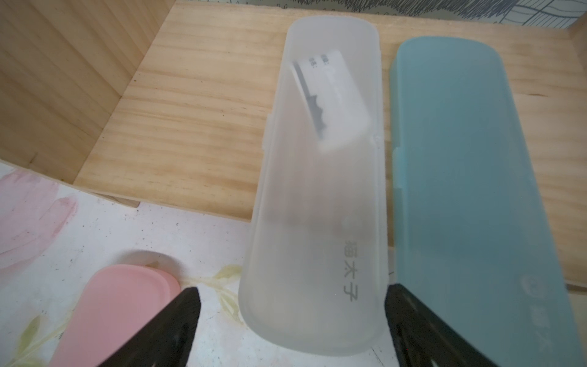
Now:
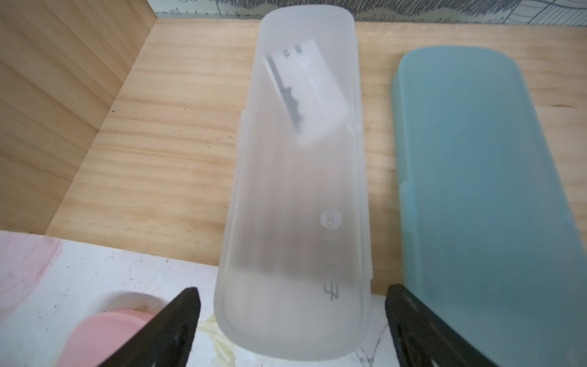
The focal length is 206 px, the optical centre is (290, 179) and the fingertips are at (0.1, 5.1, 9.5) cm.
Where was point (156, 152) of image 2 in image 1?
[175, 118]
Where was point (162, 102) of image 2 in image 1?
[181, 75]
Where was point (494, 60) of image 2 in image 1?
[481, 51]
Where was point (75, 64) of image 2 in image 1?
[106, 33]
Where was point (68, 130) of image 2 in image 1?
[96, 92]
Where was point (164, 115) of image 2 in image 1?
[182, 86]
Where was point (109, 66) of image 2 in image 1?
[133, 38]
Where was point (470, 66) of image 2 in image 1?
[459, 55]
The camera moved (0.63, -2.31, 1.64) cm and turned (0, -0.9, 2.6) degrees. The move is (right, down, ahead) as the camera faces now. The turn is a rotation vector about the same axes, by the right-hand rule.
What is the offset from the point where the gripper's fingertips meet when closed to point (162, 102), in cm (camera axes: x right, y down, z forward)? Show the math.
Same point in image 1: (181, 75)
Lens distortion: small, but non-square pixels can throw off triangulation
Depth ≈ 16.5 cm
Right of the camera ≈ -10.3 cm
Down from the camera ≈ -5.7 cm
From the fingertips = (right, down, depth) − fingertips = (-10.3, -5.7, 16.5) − (0.1, 5.1, 9.5) = (-10.4, -10.8, 7.0) cm
If I closed now, would that point be between the fingertips? no
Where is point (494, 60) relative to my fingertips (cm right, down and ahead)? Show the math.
Same point in image 1: (481, 51)
Lens distortion: small, but non-square pixels can throw off triangulation
Depth ≈ 13.6 cm
Right of the camera ≈ 13.6 cm
Down from the camera ≈ -7.4 cm
From the fingertips = (right, down, depth) − fingertips = (13.6, -7.4, 13.6) − (0.1, 5.1, 9.5) = (13.5, -12.5, 4.1) cm
If I closed now, would that point be between the fingertips? no
